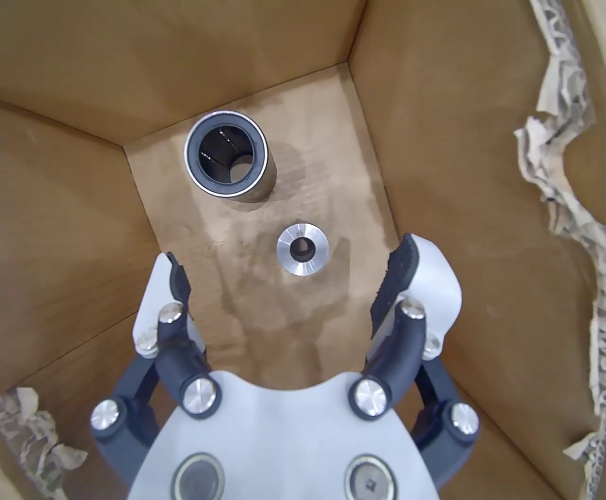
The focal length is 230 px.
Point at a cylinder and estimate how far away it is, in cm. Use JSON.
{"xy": [259, 157], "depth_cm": 13.4}
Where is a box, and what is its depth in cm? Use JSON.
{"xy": [284, 47], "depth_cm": 15.0}
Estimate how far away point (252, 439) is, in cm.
5.1
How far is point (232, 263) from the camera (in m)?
0.21
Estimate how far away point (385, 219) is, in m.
0.20
